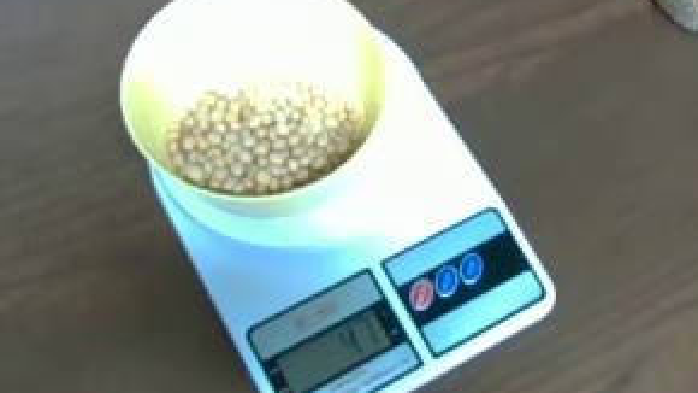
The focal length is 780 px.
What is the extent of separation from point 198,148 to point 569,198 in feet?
0.641

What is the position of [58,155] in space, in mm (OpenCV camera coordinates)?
(-151, -20, 447)

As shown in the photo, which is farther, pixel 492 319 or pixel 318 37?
pixel 318 37

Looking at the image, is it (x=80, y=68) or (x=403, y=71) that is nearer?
(x=403, y=71)

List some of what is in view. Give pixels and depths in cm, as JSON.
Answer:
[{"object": "display", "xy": [330, 343], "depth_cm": 37.1}, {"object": "buttons", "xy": [444, 280], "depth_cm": 38.3}]

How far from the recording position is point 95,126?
17.92 inches

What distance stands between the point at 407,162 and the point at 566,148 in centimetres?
9.8

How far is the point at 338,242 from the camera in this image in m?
0.390

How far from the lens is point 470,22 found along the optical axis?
0.483 m

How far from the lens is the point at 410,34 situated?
18.88 inches

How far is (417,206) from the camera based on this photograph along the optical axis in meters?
0.400

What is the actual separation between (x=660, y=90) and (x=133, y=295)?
0.318 meters

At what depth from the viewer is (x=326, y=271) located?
385 mm

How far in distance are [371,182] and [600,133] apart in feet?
0.468

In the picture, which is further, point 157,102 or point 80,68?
point 80,68

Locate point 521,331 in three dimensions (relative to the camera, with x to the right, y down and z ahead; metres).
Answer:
(0.088, 0.068, 0.387)

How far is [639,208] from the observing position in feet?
1.373

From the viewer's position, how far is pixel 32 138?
45.3 centimetres
